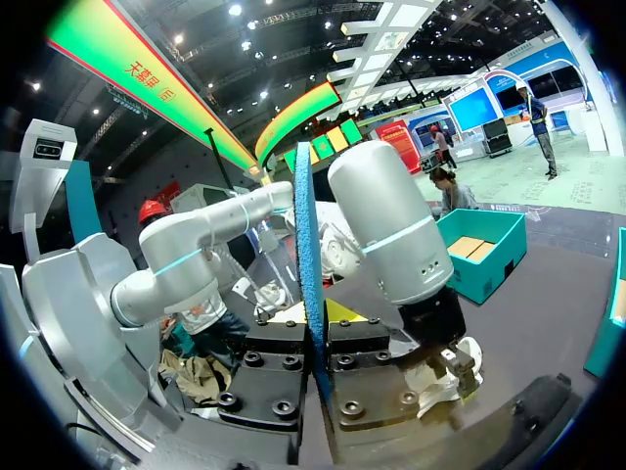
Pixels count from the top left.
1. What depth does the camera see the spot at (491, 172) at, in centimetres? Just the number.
333.6
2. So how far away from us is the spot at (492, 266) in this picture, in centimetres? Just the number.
39.8
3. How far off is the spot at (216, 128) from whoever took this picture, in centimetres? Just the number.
604.7
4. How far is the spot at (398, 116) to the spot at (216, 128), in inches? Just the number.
286.9
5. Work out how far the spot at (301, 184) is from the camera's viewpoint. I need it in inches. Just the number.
3.8
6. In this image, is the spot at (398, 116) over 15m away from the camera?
No.
